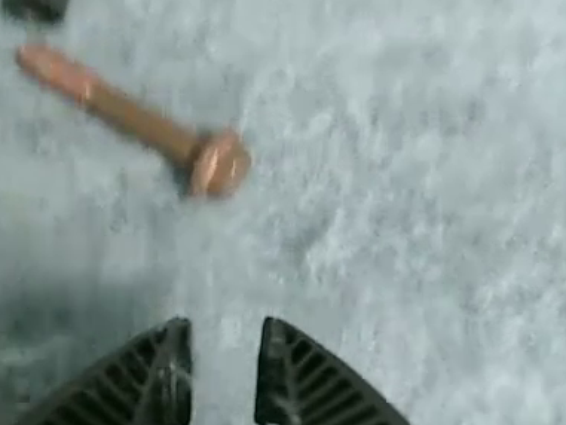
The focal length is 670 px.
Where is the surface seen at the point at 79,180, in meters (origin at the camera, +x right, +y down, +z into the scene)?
(-0.055, -0.009, 0.179)

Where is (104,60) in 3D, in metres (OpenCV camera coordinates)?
(-0.052, -0.045, 0.194)

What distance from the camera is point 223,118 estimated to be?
0.627 feet

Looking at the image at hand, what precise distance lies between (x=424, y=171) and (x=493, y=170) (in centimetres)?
2.0

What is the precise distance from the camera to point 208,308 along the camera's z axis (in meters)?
0.170

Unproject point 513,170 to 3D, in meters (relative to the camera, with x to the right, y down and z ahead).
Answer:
(0.065, -0.012, 0.195)

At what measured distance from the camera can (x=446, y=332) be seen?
0.571ft

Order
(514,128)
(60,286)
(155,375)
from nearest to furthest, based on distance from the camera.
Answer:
(155,375), (60,286), (514,128)

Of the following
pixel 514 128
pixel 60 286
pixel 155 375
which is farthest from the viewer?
pixel 514 128

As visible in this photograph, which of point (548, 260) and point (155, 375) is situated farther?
point (548, 260)

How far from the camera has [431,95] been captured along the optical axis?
20.2cm

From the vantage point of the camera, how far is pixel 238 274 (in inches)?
6.88

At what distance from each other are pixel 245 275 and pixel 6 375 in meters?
0.064

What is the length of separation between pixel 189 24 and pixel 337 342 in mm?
104

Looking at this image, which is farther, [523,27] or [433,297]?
[523,27]

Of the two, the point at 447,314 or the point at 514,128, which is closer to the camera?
the point at 447,314

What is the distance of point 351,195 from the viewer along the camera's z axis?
18.6 centimetres

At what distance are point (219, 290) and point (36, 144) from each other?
0.215ft

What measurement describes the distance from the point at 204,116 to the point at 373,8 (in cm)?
6.6

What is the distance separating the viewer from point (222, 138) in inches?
6.85

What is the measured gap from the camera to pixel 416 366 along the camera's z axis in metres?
0.170

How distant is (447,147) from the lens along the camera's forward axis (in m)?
0.196

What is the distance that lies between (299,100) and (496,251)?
69 mm
